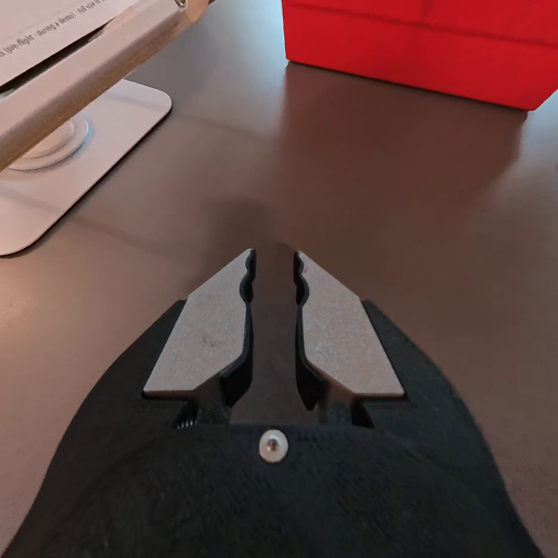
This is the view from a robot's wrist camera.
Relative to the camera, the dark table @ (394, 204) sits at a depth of 20cm.
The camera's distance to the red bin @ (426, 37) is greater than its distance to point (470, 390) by 7cm.
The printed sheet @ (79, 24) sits 14cm from the camera.
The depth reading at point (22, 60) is 12cm.
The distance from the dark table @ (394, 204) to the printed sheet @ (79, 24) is 24cm.
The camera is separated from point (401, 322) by 17cm.
